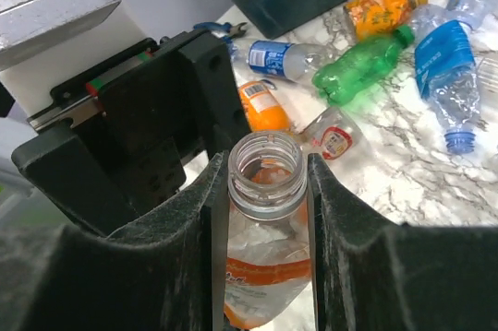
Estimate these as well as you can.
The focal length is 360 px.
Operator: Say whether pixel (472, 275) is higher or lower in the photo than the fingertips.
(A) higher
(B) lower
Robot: (B)
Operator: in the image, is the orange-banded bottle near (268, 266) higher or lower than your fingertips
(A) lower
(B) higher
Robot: (A)
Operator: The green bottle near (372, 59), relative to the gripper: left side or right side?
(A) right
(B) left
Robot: (A)
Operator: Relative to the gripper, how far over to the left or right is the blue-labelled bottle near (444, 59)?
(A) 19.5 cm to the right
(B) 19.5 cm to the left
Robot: (A)
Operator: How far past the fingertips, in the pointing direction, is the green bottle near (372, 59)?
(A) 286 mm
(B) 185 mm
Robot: (A)
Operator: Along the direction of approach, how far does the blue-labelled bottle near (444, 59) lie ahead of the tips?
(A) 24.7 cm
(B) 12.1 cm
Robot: (A)
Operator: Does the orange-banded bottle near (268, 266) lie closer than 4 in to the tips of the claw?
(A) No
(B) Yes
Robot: (B)
